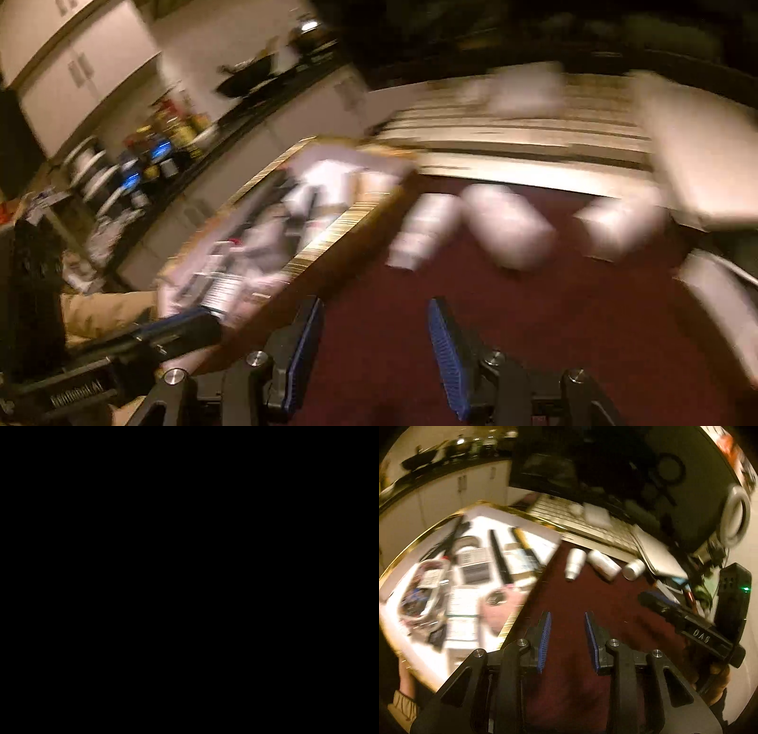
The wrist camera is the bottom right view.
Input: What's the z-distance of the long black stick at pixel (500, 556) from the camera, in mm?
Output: 210 mm
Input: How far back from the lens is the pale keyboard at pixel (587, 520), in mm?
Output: 325 mm
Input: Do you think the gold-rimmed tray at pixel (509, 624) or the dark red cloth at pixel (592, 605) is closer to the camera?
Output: the gold-rimmed tray
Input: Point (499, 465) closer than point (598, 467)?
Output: no
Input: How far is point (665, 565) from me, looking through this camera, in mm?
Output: 315 mm
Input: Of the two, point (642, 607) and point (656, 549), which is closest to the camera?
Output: point (642, 607)
